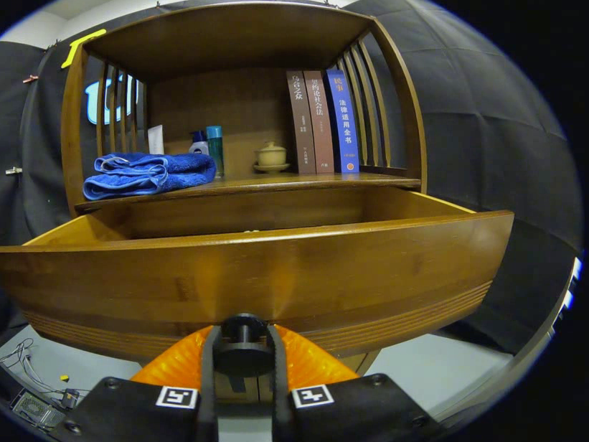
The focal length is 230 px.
Locate the folded blue towel and estimate the distance from the camera (cm). If it isn't there, say can't see it.
=> (147, 174), 27.0 centimeters
Need depth of the spot at (340, 97) from the camera.
=> The spot at (340, 97) sits about 42.4 centimeters away.
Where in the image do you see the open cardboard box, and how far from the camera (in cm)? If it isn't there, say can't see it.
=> can't see it
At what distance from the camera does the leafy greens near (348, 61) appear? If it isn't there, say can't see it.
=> can't see it
how far apart the drawer near (247, 280) and the spot at (151, 101)
If it isn't there, say can't see it.
=> 68.0 centimeters
